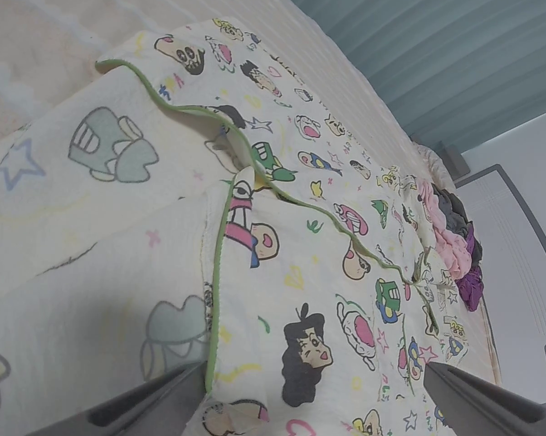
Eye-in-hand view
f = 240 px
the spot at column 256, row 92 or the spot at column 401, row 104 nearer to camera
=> the spot at column 256, row 92
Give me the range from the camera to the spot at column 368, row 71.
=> 48.2 inches
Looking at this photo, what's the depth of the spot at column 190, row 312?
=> 4.0 inches
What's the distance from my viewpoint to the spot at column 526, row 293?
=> 27.0 inches
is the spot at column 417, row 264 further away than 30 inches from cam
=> no
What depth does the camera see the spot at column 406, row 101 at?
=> 51.4 inches
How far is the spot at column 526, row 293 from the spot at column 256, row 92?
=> 54.6 inches
